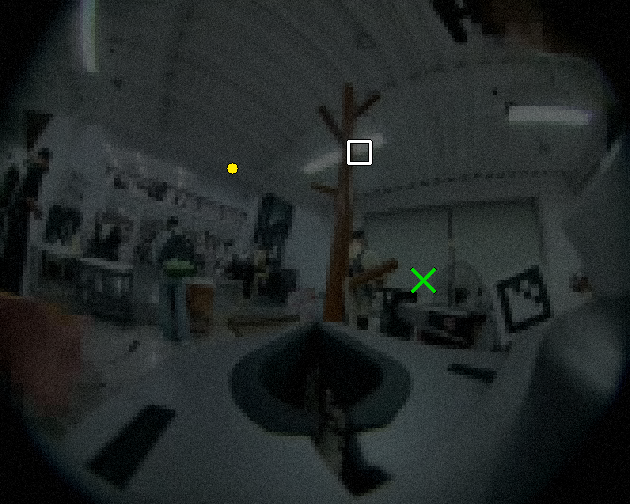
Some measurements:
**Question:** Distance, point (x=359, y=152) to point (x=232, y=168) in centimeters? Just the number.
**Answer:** 257

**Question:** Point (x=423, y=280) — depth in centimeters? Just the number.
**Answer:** 279

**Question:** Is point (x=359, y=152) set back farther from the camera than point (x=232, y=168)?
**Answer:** nope

